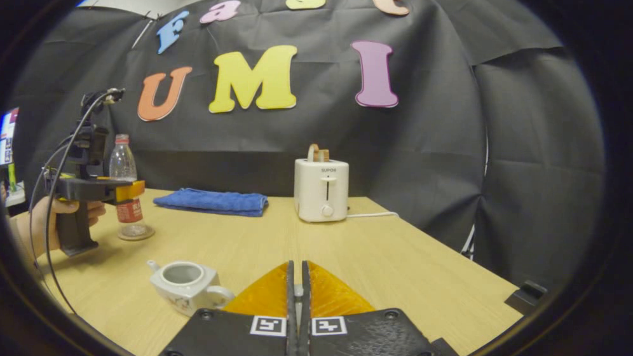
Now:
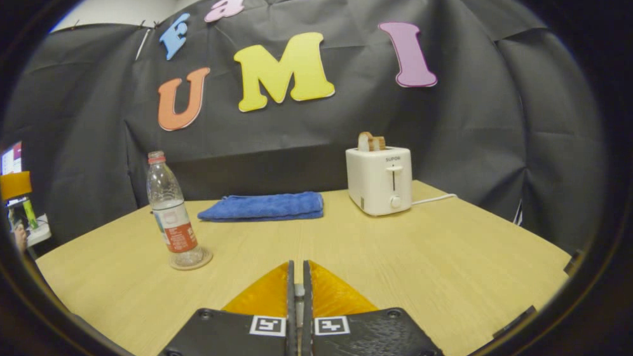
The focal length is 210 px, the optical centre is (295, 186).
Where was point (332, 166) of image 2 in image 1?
[282, 174]
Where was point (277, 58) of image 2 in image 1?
[251, 66]
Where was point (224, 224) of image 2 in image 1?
[173, 211]
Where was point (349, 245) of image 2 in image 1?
[268, 241]
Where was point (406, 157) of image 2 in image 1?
[343, 170]
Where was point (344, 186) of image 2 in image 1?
[291, 193]
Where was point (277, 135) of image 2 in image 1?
[237, 138]
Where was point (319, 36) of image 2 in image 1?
[293, 50]
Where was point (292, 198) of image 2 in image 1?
[239, 197]
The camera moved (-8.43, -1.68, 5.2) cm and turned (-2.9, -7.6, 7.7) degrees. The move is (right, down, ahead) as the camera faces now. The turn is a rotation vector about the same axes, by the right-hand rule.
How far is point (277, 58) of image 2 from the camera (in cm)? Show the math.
Match in image 1: (251, 66)
Lens distortion: too large to triangulate
Depth by eye ≈ 64.1 cm
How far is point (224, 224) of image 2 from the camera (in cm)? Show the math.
Match in image 1: (173, 211)
Lens distortion: too large to triangulate
Depth by eye ≈ 53.8 cm
